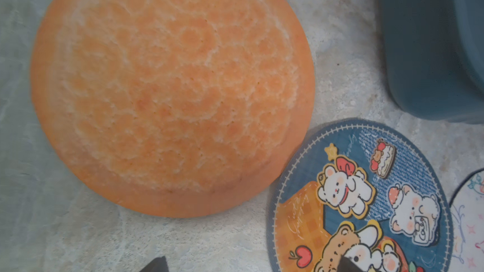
Out of the bear coaster located at (359, 205) and the teal storage box located at (454, 26), the one positioned closer to the gripper's fingertips is the bear coaster.
To place the orange coaster located at (173, 69) at the teal storage box located at (454, 26), the robot would have to move it horizontally to the right in the image.
